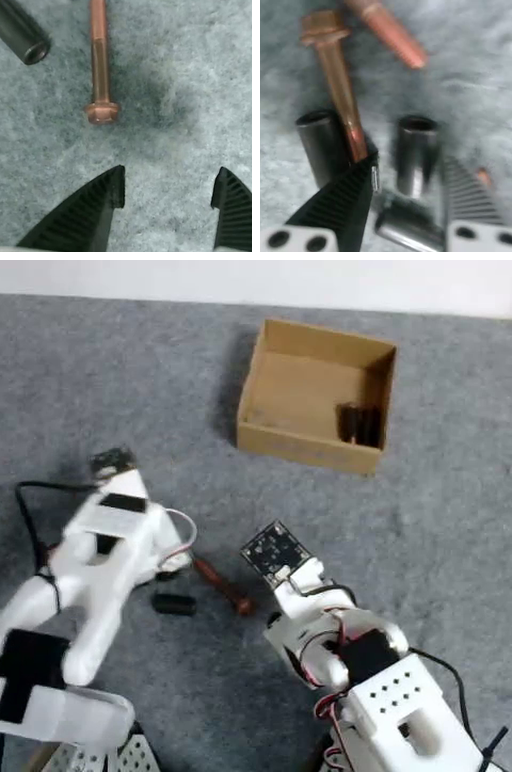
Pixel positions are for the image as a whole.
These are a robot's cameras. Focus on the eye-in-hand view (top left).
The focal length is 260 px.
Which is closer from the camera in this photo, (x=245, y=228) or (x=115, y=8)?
(x=245, y=228)

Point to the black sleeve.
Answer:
[15,20]

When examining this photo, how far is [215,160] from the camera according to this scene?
155mm

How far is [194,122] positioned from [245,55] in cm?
5.2

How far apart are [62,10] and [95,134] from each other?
7.4 centimetres

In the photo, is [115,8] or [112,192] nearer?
[112,192]

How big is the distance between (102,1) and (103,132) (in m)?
0.075

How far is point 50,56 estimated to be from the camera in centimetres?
15.5

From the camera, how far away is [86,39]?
0.156 m

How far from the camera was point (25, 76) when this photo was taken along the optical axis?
0.155 meters

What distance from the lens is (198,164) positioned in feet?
0.508

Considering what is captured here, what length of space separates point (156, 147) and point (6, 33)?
0.102 metres

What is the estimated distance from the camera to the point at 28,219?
15.2 centimetres

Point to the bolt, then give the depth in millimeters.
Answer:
(98, 59), 148 millimeters

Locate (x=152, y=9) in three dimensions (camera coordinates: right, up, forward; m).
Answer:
(0.016, 0.069, 0.158)

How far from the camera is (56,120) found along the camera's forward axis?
0.505 feet

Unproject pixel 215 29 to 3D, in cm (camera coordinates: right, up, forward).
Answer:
(5.4, 5.9, 15.8)

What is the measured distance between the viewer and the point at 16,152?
0.153 meters
